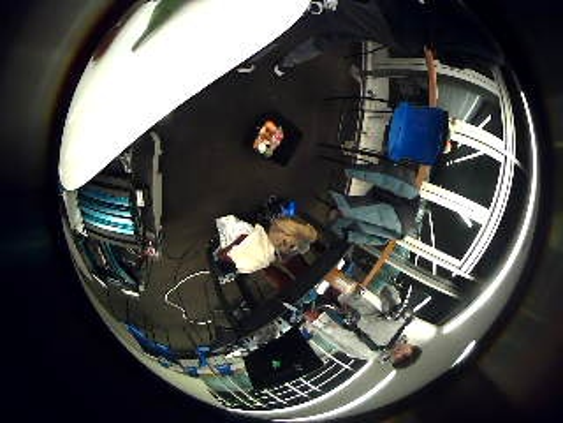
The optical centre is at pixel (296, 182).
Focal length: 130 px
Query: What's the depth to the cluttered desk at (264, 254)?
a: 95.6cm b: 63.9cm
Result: a
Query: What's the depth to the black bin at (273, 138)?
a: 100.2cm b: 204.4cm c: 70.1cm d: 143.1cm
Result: a
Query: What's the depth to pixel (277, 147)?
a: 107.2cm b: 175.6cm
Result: a
